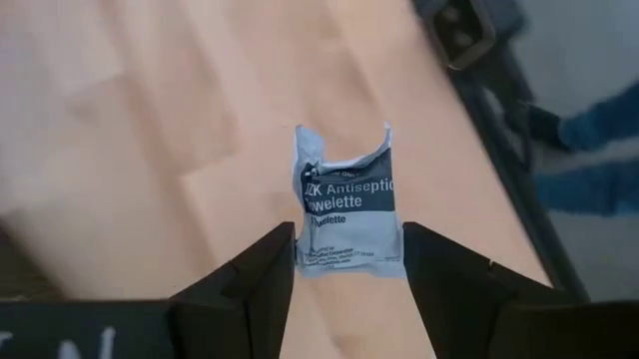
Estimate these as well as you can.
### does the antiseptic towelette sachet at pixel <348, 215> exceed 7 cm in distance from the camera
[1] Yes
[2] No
1

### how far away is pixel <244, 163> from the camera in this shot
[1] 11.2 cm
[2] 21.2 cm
2

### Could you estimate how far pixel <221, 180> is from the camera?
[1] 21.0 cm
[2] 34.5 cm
1

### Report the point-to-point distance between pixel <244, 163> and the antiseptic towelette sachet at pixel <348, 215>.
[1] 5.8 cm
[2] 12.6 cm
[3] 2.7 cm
2

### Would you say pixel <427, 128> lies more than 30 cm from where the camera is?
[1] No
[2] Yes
1

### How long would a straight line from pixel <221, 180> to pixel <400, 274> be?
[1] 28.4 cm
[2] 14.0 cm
2

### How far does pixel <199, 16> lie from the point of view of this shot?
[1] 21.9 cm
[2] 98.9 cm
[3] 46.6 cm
1

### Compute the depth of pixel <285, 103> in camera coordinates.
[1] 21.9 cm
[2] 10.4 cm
1

